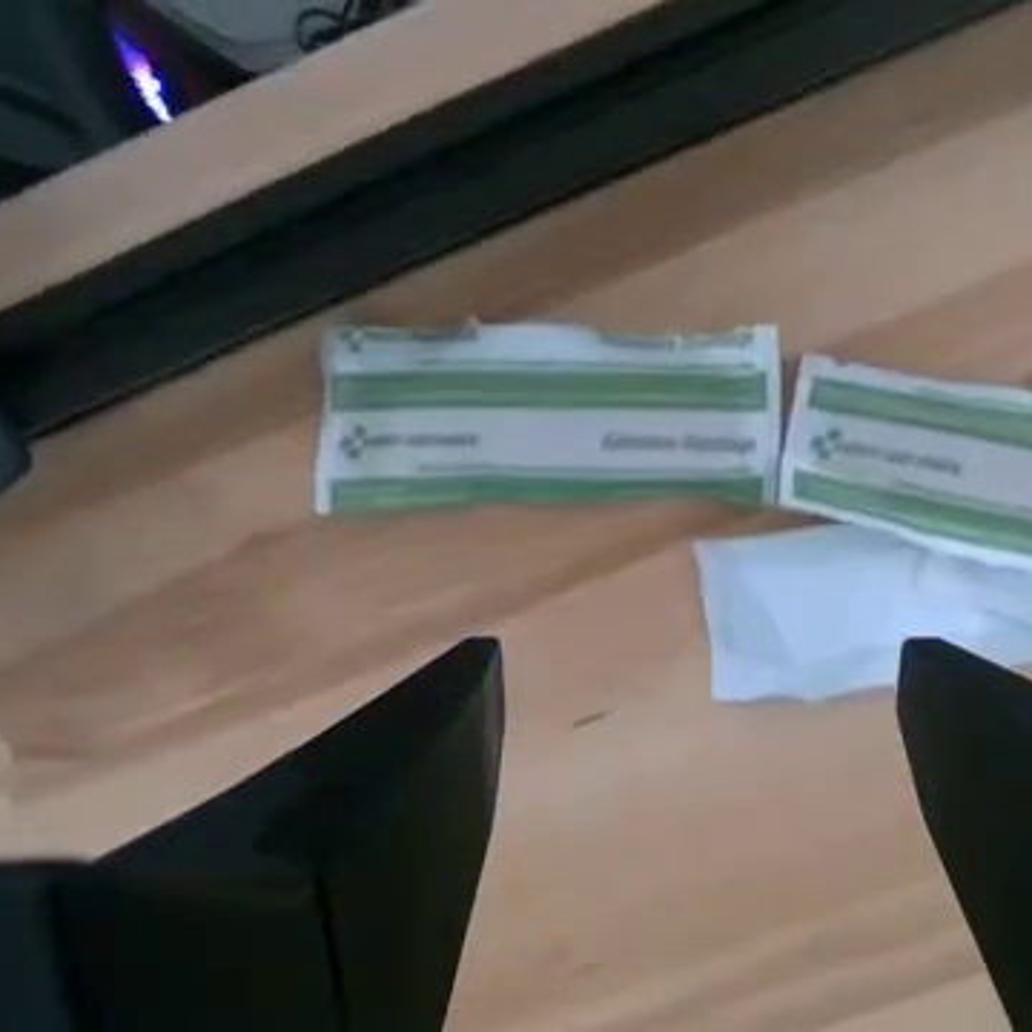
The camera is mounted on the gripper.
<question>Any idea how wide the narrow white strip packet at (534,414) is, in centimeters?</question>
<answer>About 3.3 centimeters across.</answer>
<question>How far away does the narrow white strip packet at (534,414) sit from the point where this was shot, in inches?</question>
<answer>Estimated at 6.7 inches.</answer>
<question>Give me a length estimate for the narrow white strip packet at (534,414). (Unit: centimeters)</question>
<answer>My estimate is 8.2 centimeters.</answer>
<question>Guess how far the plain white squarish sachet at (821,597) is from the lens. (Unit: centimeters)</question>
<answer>I'd say 17.6 centimeters.</answer>
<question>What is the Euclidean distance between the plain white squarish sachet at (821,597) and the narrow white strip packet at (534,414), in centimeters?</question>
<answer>Straight line: 6.4 centimeters.</answer>
